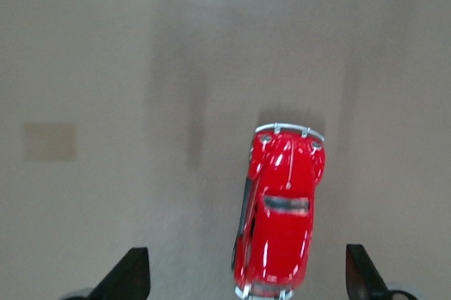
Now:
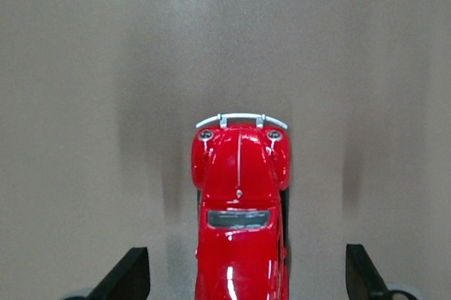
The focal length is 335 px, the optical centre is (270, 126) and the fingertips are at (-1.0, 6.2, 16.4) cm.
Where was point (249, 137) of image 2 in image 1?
[299, 145]
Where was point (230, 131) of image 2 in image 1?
[284, 138]
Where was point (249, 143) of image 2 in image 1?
[299, 149]
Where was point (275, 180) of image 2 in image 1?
[314, 179]
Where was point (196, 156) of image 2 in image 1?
[256, 154]
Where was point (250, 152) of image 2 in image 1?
[299, 156]
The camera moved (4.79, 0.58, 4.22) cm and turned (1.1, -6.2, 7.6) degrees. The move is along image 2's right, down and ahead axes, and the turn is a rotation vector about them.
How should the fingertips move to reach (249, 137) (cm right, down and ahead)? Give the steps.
In image 1: (299, 145)
Lens distortion: small
Corrected for the turn = (299, 145) rotated by (-1.1, 6.2, -7.6) degrees = (339, 145)
Parallax in x = 339 - 249 = 90 px
Pixels from centre = 339 - 270 = 69 px
Depth = (focal length × move right - pixels from centre × move ahead) / parallax = (335 × 4.79 - 69 × 4.22) / 90 = (1604.65 - 291.18) / 90 = 1313.47 / 90 = 14.6 cm
Right of the camera = (x - centre x) × depth / focal length = (249 - 270) × 14.6 / 335 = -0.9 cm
Down from the camera = (y - centre y) × depth / focal length = (137 - 126) × 14.6 / 335 = 0.5 cm
From the fingertips = (right, down, depth) - fingertips = (-0.9, 0.5, 14.6) - (-1.0, 6.2, 16.4) = (0.1, -5.7, -1.8) cm
Between the fingers? no
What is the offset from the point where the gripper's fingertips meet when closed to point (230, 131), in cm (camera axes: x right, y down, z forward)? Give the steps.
In image 1: (284, 138)
Lens distortion: small
Corrected for the turn = (284, 138) rotated by (-1.1, 6.2, -7.6) degrees = (322, 140)
Parallax in x = 322 - 230 = 92 px
Pixels from centre = 322 - 270 = 52 px
Depth = (focal length × move right - pixels from centre × move ahead) / parallax = (335 × 4.79 - 52 × 4.22) / 92 = (1604.65 - 219.44) / 92 = 1385.21 / 92 = 15.1 cm
Right of the camera = (x - centre x) × depth / focal length = (230 - 270) × 15.1 / 335 = -1.8 cm
Down from the camera = (y - centre y) × depth / focal length = (131 - 126) × 15.1 / 335 = 0.2 cm
From the fingertips = (right, down, depth) - fingertips = (-1.8, 0.2, 15.1) - (-1.0, 6.2, 16.4) = (-0.8, -6.0, -1.3) cm
Between the fingers? no
